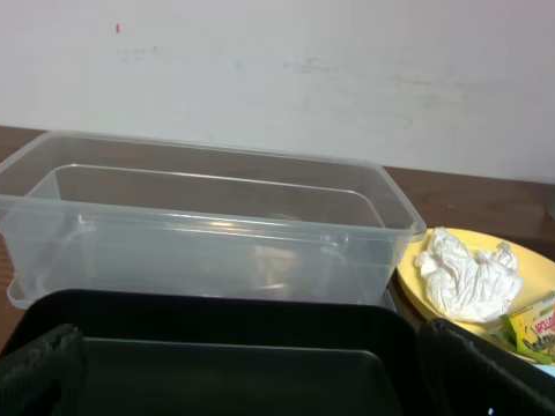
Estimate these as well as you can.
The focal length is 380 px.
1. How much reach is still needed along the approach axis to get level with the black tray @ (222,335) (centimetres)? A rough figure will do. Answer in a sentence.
Projected onto the approach axis, the distance from the fingertips to the black tray comes to 14 cm.
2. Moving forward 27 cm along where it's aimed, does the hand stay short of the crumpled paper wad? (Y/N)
N.
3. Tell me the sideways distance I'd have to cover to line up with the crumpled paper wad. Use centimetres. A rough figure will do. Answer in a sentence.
Centering the tool tip on the crumpled paper wad calls for a sideways translation of 20 cm right.
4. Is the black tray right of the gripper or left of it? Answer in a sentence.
Relative to my fingers, the black tray is on my left.
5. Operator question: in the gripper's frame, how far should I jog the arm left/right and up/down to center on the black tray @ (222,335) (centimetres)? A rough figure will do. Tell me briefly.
Shift 2 cm left and 14 cm down.
